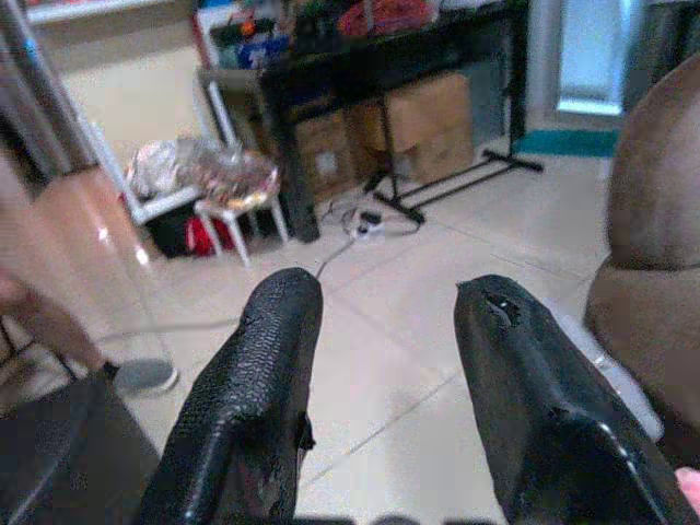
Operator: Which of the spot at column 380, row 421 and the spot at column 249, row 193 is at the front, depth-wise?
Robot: The spot at column 380, row 421.
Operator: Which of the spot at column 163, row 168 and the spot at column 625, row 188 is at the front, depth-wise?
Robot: The spot at column 625, row 188.
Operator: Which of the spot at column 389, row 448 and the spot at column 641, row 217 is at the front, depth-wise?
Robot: The spot at column 641, row 217.
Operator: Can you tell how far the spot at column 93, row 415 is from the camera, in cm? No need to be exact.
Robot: 90 centimeters.
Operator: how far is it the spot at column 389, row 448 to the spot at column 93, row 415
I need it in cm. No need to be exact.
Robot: 63 centimeters.
